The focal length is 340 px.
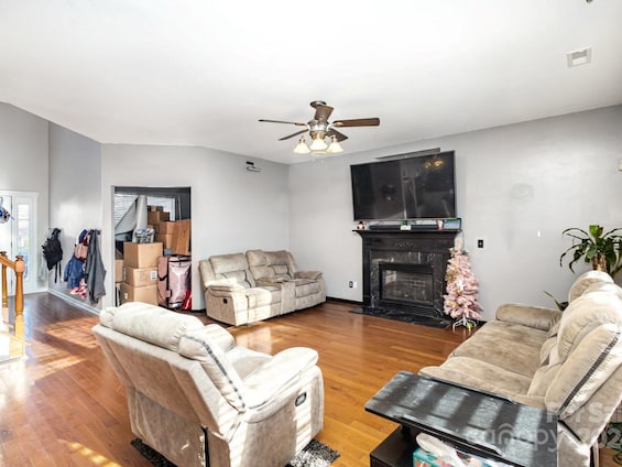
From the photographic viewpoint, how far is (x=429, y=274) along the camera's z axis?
17.5ft

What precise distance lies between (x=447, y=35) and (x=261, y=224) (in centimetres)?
484

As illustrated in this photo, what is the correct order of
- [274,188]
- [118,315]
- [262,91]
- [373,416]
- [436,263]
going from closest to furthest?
[118,315] → [373,416] → [262,91] → [436,263] → [274,188]

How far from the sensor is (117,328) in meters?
1.85

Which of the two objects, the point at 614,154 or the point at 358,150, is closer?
the point at 614,154

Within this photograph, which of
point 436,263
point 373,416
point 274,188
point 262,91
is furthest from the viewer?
point 274,188

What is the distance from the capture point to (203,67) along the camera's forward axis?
2.85 m

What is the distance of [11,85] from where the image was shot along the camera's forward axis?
3.19 m

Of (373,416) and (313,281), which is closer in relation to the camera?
(373,416)

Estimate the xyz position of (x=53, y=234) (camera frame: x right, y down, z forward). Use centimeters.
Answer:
(-535, 1, 699)

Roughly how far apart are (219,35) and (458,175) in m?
3.91

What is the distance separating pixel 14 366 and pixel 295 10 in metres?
4.21

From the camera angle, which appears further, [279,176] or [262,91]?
[279,176]

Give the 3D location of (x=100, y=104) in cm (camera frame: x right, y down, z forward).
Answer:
(-231, -142, 370)

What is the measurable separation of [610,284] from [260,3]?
2.95 metres

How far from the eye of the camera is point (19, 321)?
384 cm

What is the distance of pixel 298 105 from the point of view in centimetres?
372

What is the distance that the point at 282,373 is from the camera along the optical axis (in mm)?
1890

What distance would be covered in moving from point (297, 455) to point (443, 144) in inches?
181

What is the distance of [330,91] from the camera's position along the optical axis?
3.36 meters

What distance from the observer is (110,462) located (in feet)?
6.58

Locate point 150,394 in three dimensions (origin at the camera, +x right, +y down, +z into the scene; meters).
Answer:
(-0.88, 0.88, 1.86)

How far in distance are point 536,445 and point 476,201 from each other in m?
4.22
